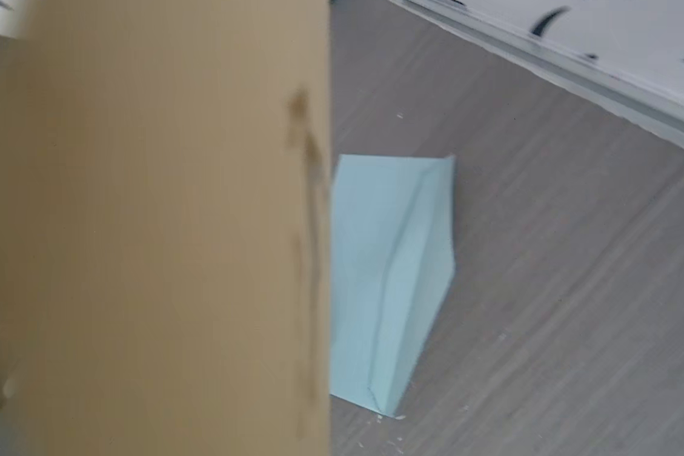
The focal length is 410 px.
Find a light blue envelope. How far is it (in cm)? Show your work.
Position in the image: (391, 193)
Edges: (391, 415), (393, 157)
Size in pixels = √((393 - 391)² + (415 - 157)²) = 258 px
True size ≈ 22.9 cm
Depth = focal length · true size / size in pixels = 410 · 22.9 / 258 = 36.4 cm
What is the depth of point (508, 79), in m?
0.387
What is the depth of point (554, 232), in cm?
32.4
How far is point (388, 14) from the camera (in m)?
0.487
